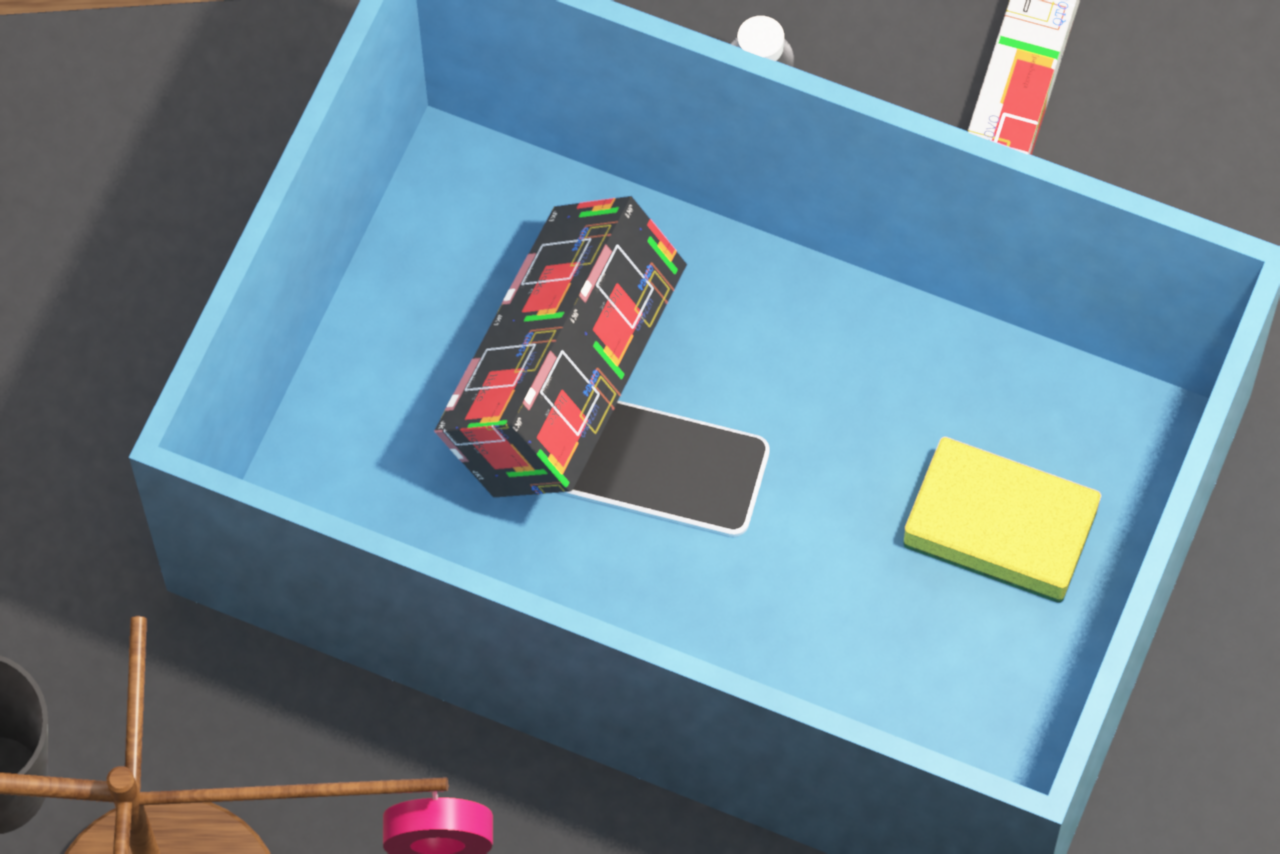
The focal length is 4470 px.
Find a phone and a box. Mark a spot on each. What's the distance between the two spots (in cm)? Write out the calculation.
Phone: at (675, 470), depth ≈ 291.6 cm
Box: at (561, 348), depth ≈ 284.0 cm
Difference in the image plane ≈ 10.7 cm
Depth difference = 291.6 − 284.0 = 7.6 cm
Distance = √(difference in the image plane² + depth difference²) = √(10.7² + 7.6²) = 13.1 cm
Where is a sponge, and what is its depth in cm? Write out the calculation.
Position in the image: (1001, 519)
Opposite edges: (920, 490), (1082, 548)
Span in the image = √((1082 − 920)² + (548 − 490)²) = 172 px
True span ≈ 11.0 cm
Distance = focal length × true span ÷ span in the image = 4470 × 11.0 ÷ 172 = 285.9 cm
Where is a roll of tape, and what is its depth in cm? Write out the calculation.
Position in the image: (437, 827)
Opposite edges: (383, 826), (491, 826)
Span in the image = 491 − 383 = 108 px
True span ≈ 6.3 cm
Distance = focal length × true span ÷ span in the image = 4470 × 6.3 ÷ 108 = 260.8 cm
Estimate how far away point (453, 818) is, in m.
2.60
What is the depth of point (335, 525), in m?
2.68
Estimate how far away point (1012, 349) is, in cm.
295.8
